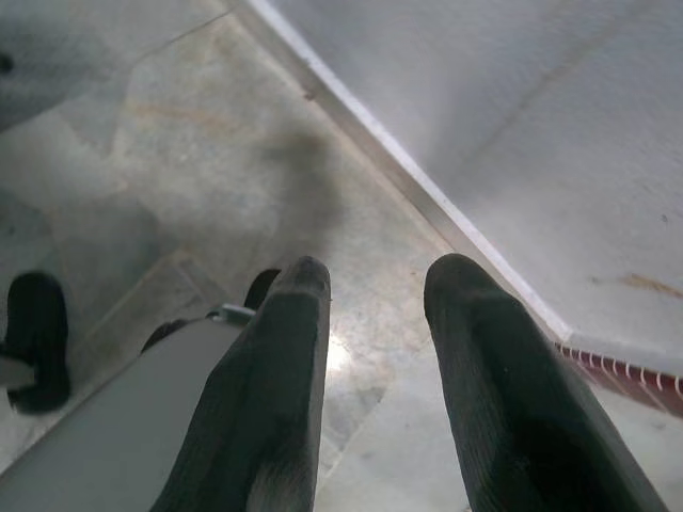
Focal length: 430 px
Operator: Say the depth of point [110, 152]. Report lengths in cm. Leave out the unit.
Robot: 63.4
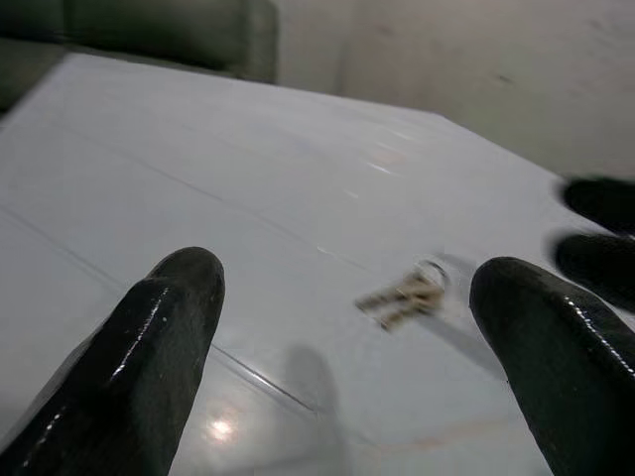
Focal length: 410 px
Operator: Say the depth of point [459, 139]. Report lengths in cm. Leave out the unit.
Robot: 74.2
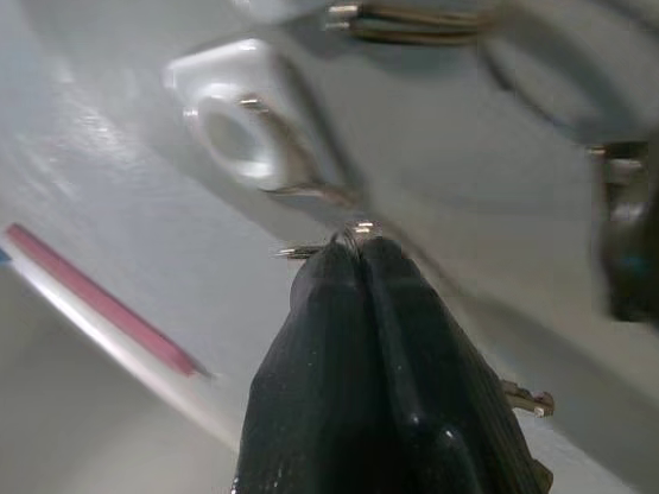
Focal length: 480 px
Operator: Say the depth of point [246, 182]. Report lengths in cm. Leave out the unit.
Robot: 13.2
